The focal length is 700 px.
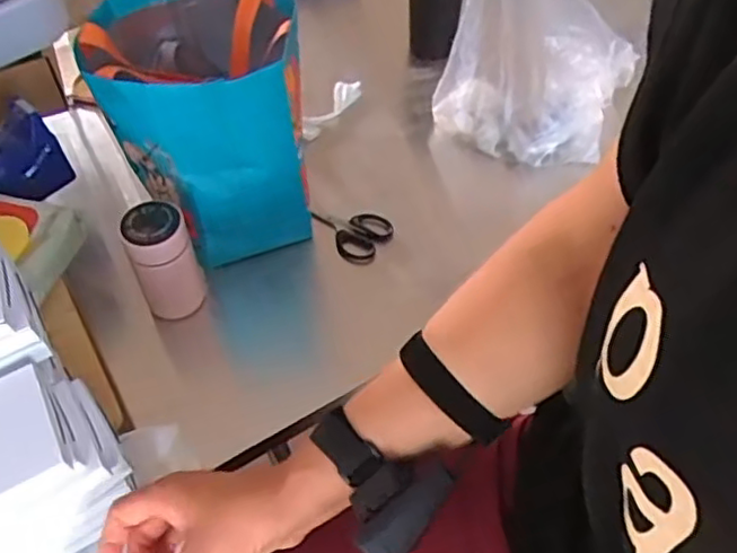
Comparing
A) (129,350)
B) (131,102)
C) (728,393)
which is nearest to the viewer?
(728,393)

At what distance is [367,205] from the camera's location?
2.798ft

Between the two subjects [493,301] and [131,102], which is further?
[131,102]

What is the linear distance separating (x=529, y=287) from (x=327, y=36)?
822mm

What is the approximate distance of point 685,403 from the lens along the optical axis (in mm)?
255

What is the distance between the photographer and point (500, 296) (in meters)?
0.42

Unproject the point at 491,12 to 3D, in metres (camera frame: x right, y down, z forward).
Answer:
(0.149, -0.322, 0.873)

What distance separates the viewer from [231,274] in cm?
79.7

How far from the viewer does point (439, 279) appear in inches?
31.93

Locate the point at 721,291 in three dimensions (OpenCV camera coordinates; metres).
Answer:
(0.116, 0.005, 0.241)

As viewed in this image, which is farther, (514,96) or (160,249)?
(514,96)

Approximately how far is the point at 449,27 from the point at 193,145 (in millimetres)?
580

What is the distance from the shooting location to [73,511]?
511mm

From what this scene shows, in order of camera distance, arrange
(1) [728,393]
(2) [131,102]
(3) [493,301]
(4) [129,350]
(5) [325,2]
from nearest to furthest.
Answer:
(1) [728,393]
(3) [493,301]
(2) [131,102]
(4) [129,350]
(5) [325,2]

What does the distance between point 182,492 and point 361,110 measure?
677 millimetres

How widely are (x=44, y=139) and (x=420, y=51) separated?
0.59 metres

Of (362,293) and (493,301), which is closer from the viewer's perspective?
(493,301)

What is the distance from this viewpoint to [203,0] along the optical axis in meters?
0.76

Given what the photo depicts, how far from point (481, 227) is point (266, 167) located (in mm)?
279

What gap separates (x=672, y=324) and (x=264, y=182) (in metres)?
0.53

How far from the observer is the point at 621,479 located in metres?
0.30

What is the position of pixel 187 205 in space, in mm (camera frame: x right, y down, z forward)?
(-191, -74, 728)

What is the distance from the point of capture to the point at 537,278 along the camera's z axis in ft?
1.34
